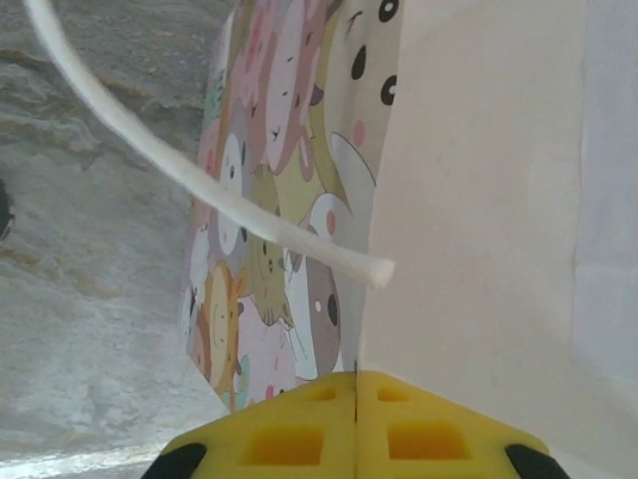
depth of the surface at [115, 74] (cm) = 33.7
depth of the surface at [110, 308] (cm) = 33.3
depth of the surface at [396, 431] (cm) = 7.0
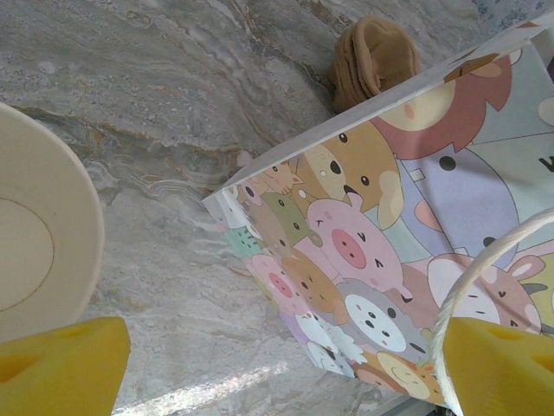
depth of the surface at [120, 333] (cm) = 9.0
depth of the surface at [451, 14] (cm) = 63.0
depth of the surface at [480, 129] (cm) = 11.1
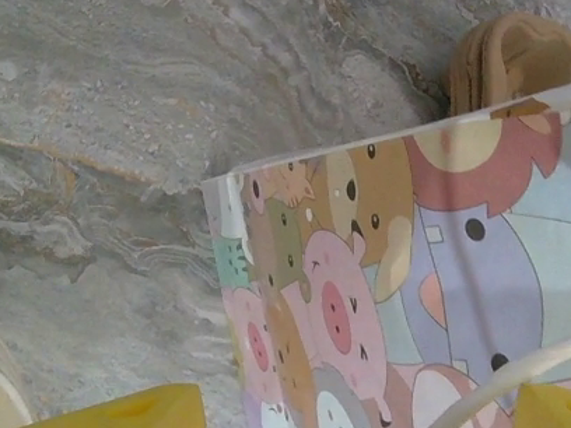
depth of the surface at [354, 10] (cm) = 39.6
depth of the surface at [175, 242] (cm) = 33.9
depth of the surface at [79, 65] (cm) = 31.8
